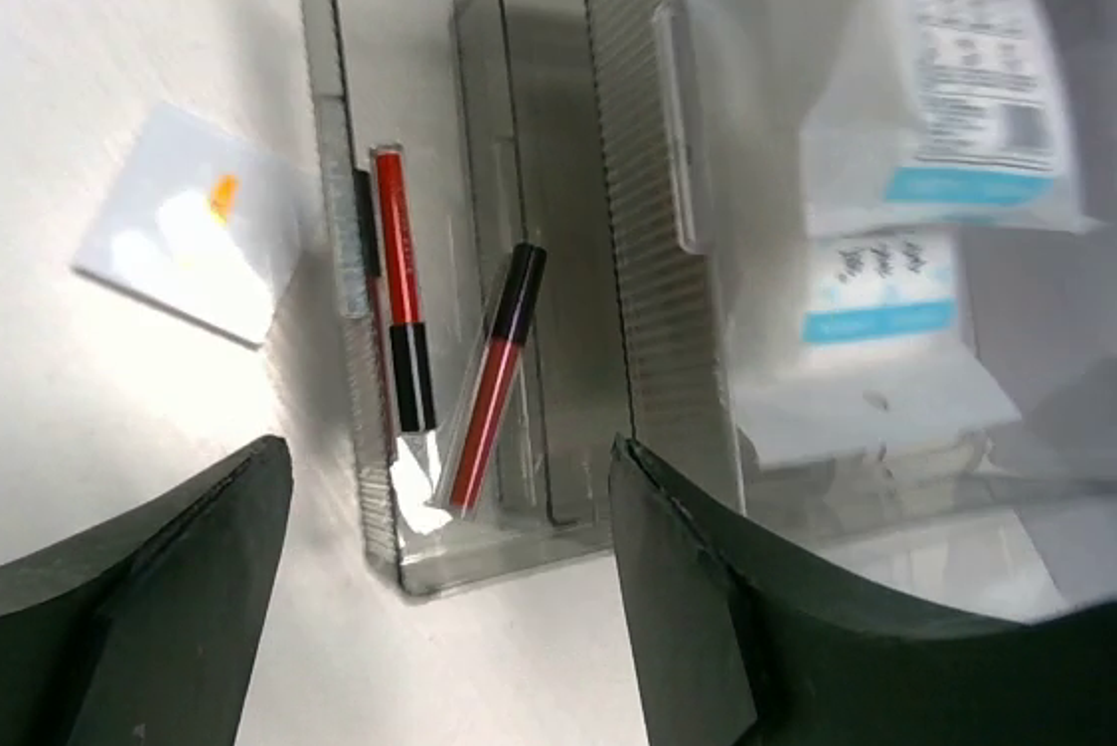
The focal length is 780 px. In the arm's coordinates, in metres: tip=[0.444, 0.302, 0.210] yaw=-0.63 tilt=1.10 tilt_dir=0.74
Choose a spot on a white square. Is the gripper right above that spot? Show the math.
White square: at (183, 223)
Spot straight below the gripper: (297, 481)
Gap right in the image ≈ -0.052 m
Gap up in the image ≈ 0.100 m
Image right, in the arm's axes = (cos(yaw), sin(yaw)) = (cos(-0.63), sin(-0.63)) = (0.808, -0.589)
Image up, in the arm's axes = (-sin(yaw), cos(yaw)) = (0.589, 0.808)
Move = gap right × image right + gap up × image up = -0.052 × (0.808, -0.589) + 0.100 × (0.589, 0.808) = (0.017, 0.111) m
New position = tip + move = (0.444, 0.302) + (0.017, 0.111) = (0.461, 0.413) m
Length of the move = √(0.017² + 0.111²) = 0.112 m
Lined up (within 0.02 m)? 0.112 ≥ 0.02, so no
